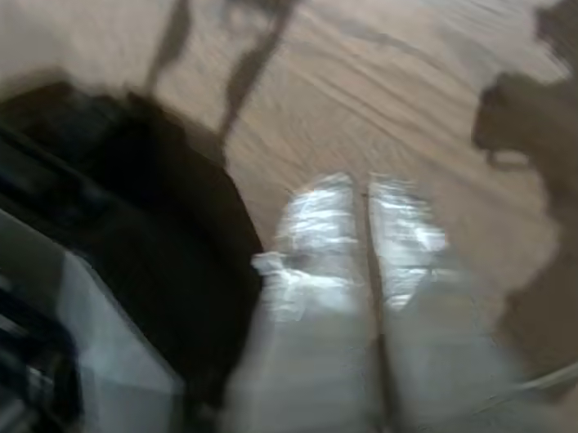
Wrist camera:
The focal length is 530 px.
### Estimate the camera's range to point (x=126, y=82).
64.2 centimeters.

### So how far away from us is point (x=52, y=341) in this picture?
49.1 centimeters.

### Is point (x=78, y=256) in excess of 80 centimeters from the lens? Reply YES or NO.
NO.

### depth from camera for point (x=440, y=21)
48.7 centimeters.

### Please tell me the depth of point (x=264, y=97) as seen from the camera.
58.8 centimeters.

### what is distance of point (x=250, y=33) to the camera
55.9 centimeters.

